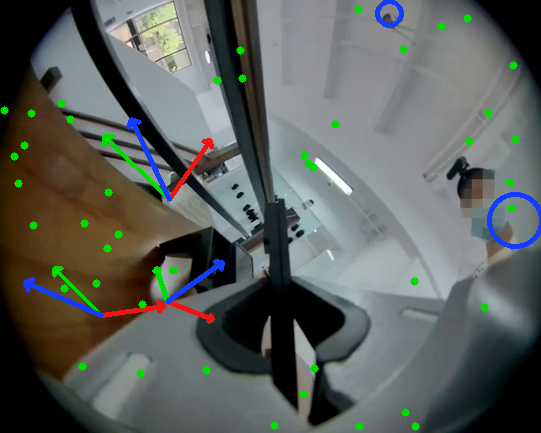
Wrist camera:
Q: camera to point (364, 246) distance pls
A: approximately 3.25 meters
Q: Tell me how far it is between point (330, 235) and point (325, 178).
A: approximately 1.76 meters
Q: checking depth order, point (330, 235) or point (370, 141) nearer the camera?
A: point (370, 141)
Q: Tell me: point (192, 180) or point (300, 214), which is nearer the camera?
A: point (192, 180)
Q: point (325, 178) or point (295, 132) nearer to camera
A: point (295, 132)
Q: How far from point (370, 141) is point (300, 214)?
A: approximately 2.54 meters
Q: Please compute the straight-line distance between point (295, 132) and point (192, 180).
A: approximately 2.43 meters
